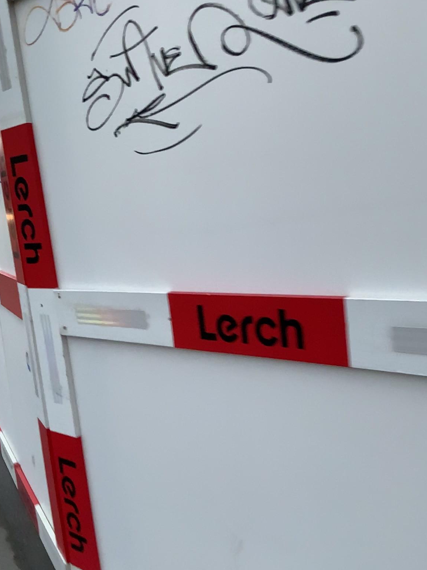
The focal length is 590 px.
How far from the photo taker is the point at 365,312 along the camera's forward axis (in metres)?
1.16

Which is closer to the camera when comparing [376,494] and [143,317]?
[376,494]

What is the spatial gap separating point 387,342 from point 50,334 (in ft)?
3.77

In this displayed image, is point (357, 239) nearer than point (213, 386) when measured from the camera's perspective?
Yes

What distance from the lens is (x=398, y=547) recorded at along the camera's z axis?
125 centimetres

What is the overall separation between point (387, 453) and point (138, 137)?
0.95 m

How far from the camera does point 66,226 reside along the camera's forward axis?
1.76m

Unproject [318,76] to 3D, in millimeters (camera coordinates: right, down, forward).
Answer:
(205, -407, 1150)

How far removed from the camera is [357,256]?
1.18 metres

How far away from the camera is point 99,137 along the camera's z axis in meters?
1.59

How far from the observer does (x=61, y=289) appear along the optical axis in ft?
5.93

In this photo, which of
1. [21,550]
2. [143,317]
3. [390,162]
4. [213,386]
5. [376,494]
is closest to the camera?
[390,162]

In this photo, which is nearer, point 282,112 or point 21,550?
point 282,112

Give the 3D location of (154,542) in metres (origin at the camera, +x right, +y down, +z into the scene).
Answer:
(-0.18, 0.77, 1.78)

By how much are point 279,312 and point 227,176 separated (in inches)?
13.0

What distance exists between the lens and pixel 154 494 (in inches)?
68.2

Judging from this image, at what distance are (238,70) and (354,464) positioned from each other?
2.90 feet

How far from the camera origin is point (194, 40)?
1.32 meters

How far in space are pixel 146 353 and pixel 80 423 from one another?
0.44 m

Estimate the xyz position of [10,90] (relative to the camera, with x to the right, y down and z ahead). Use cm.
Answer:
(-63, -60, 180)

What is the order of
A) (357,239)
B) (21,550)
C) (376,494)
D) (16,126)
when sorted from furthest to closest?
(21,550), (16,126), (376,494), (357,239)

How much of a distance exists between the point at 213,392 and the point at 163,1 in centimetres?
95

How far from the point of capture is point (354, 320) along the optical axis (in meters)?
1.18
